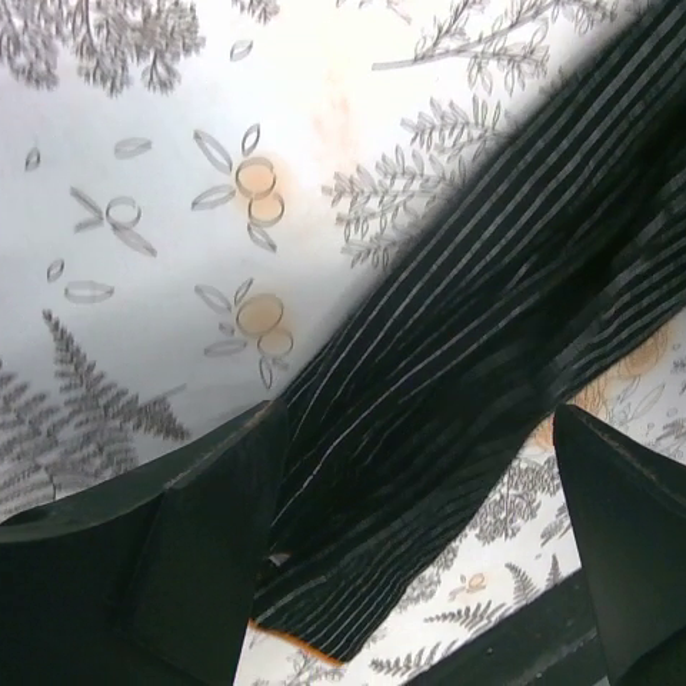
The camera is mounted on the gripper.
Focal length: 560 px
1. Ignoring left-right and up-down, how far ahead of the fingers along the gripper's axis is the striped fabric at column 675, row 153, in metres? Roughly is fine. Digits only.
0.08
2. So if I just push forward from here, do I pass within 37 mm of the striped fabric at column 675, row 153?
no
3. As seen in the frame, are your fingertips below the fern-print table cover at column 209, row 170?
yes
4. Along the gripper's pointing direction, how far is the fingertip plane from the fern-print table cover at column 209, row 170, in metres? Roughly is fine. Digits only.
0.04
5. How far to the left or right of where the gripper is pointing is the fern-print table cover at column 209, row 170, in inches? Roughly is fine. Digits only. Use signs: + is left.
2
